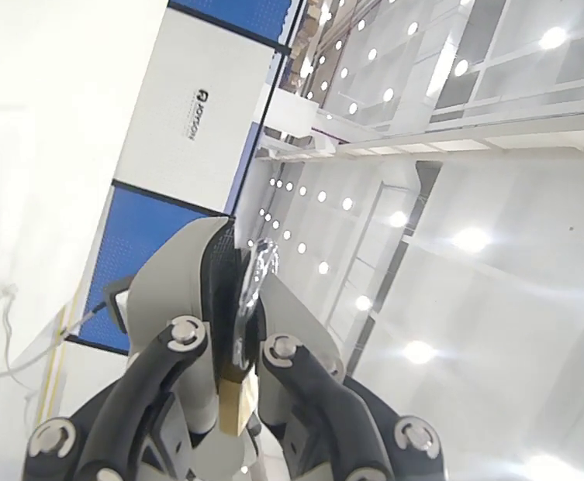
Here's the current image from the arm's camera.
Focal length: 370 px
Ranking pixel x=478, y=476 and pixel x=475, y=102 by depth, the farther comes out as pixel x=475, y=102.
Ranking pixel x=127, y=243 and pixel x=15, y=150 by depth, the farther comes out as pixel x=127, y=243.
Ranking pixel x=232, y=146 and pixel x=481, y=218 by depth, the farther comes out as pixel x=481, y=218.
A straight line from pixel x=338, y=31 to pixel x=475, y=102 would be 5.62 meters long.
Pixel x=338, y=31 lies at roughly 12.32 meters from the camera.
